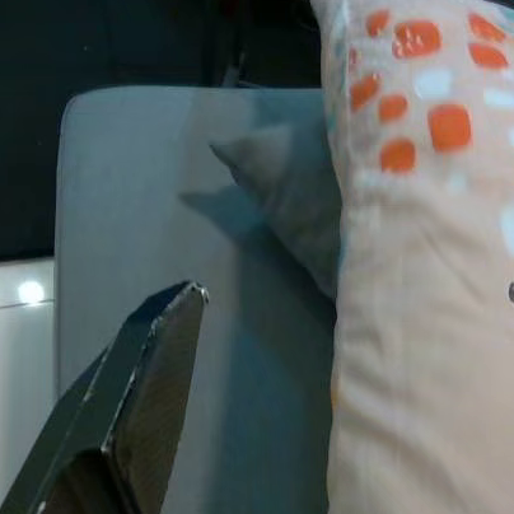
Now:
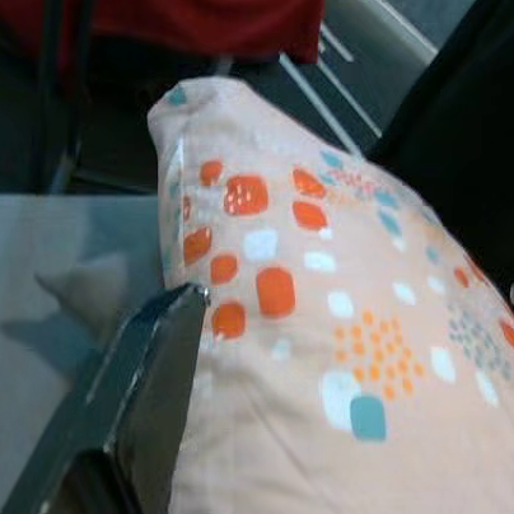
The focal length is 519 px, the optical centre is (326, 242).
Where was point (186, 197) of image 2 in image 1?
[351, 49]
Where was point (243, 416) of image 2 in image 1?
[413, 243]
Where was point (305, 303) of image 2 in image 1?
[483, 137]
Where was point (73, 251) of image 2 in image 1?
[242, 131]
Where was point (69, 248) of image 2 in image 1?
[239, 128]
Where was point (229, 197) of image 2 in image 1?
[397, 42]
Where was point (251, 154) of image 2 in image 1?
[421, 2]
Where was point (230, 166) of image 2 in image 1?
[399, 14]
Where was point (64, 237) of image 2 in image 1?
[234, 119]
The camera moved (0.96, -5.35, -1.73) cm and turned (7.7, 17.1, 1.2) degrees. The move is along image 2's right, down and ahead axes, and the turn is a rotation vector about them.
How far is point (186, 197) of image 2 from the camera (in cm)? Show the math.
Match in image 1: (351, 49)
Lens distortion: small
Without the rotation = (351, 49) rotated by (-7.7, -17.1, -1.2) degrees = (192, 122)
Shift in y = 122 - 197 = -75 px
Pixels from centre = 122 - 242 = -120 px
Depth = (focal length × move down - pixels from centre × move ahead) / shift = (519 × (-5.35) - (-120) × (-1.73)) / (-75) = (-2776.65 - 207.6) / (-75) = -2984.25 / (-75) = 39.8 cm
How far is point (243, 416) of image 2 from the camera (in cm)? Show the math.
Match in image 1: (413, 243)
Lens distortion: small
Without the rotation = (413, 243) rotated by (-7.7, -17.1, -1.2) degrees = (257, 313)
Shift in y = 313 - 416 = -103 px
Pixels from centre = 313 - 242 = 71 px
Depth = (focal length × move down - pixels from centre × move ahead) / shift = (519 × (-5.35) - 71 × (-1.73)) / (-103) = (-2776.65 - (-122.83)) / (-103) = -2653.82 / (-103) = 25.8 cm
